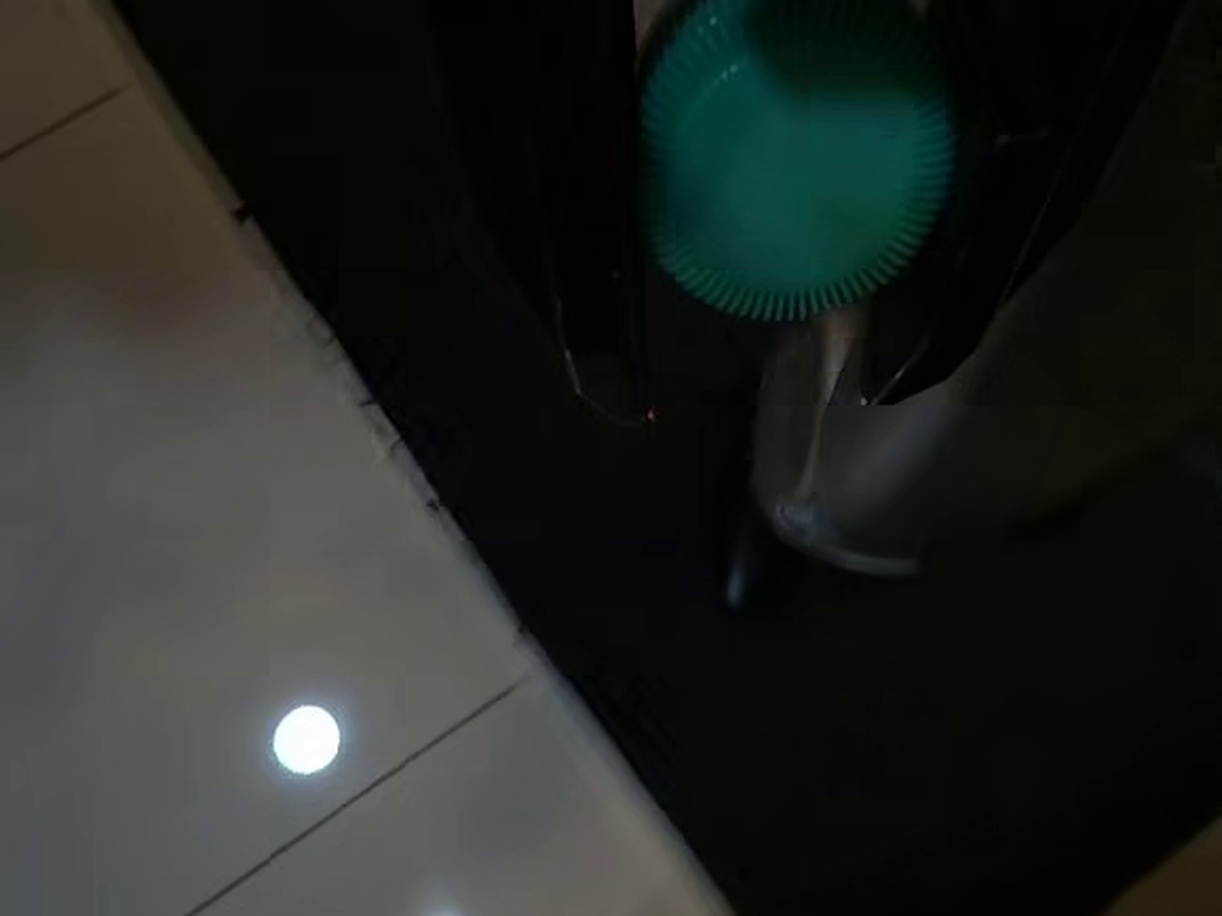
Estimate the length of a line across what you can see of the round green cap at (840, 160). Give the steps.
Actual size: about 2.9 cm
Opposite edges: (638, 160), (957, 160)
Size in pixels = 957 - 638 = 319 px
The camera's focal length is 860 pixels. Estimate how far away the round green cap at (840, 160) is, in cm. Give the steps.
Depth = focal length * actual size / size in pixels = 860 * 2.9 / 319 = 7.8 cm
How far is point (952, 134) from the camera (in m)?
0.076
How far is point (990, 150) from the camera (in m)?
0.073
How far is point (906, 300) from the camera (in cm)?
8.9
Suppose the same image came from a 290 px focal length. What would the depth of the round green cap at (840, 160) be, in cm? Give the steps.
Depth = focal length * actual size / size in pixels = 290 * 2.9 / 319 = 2.6 cm
